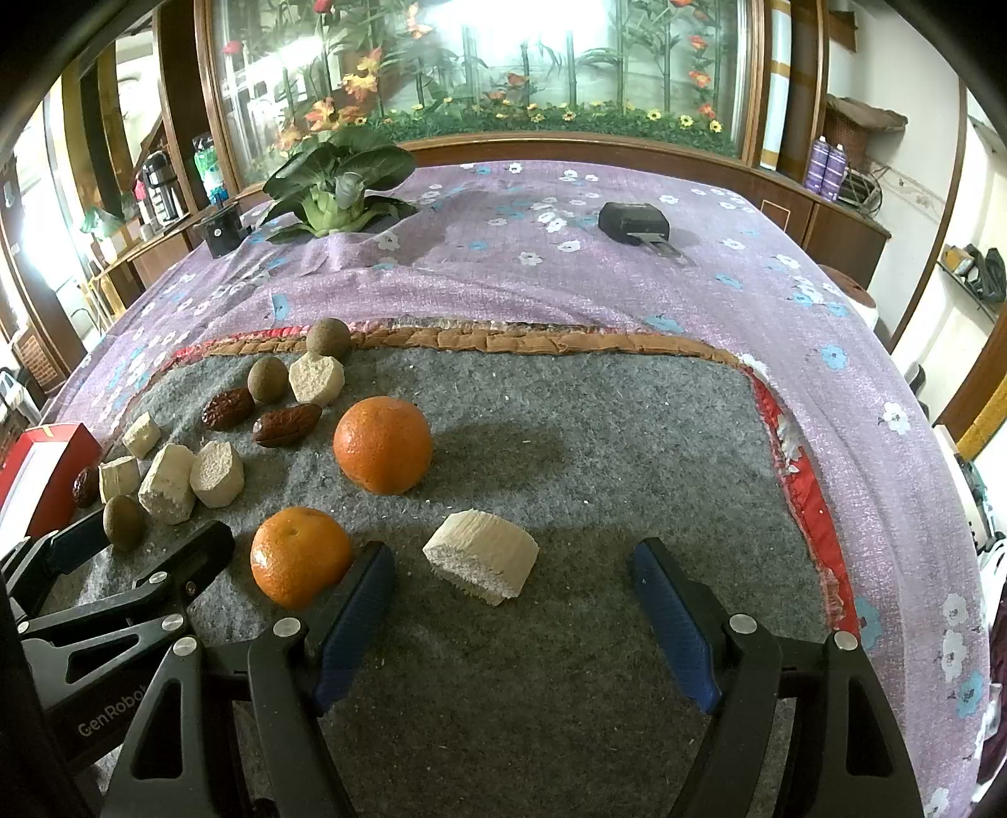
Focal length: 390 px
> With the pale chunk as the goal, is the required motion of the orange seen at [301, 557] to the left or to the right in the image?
right
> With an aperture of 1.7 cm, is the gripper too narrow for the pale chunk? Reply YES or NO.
YES
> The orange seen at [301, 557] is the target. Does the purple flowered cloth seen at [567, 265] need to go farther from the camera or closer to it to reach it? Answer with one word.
closer
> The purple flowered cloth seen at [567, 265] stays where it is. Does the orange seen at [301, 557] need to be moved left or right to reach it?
right
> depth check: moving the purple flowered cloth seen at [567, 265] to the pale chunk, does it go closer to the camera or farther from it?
closer
